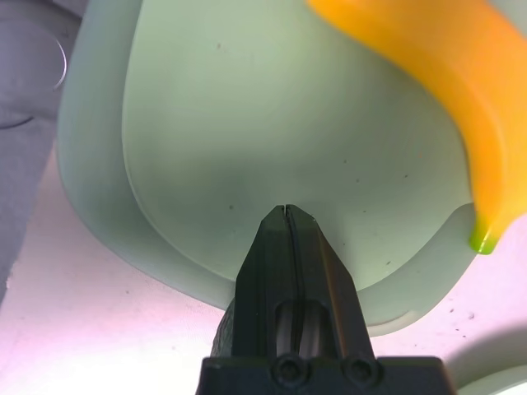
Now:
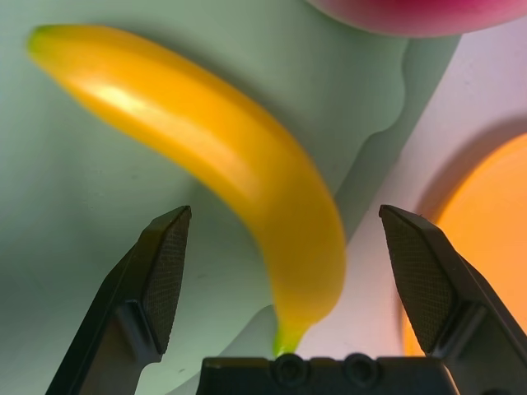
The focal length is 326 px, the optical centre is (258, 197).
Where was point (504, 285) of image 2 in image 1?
out of view
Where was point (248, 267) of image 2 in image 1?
[443, 171]
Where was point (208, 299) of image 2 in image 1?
[407, 203]
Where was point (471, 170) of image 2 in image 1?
out of view
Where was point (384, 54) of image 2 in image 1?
out of view
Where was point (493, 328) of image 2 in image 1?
on the gripper
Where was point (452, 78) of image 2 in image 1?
out of view
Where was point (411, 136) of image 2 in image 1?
out of view
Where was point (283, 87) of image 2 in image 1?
out of view
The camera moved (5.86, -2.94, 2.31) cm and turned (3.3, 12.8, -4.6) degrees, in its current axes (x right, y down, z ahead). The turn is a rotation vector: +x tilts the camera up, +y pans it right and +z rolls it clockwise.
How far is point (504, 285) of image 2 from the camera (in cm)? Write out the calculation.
Match in image 1: out of view, so can't triangulate
Depth by eye ~ 18.9 cm
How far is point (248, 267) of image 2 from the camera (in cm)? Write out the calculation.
Match in image 1: (443, 171)
Lens distortion: small
With the camera's turn undone = (443, 171) rotated by (-3.3, -12.8, 4.6) degrees = (357, 202)
Disparity in x = 357 - 248 = 109 px
Pixels from centre = 357 - 258 = 99 px
Depth = (focal length * move right - pixels from centre * move ahead) / disparity = (326 * 5.86 - 99 * 2.31) / 109 = (1910.36 - 228.69) / 109 = 1681.67 / 109 = 15.4 cm
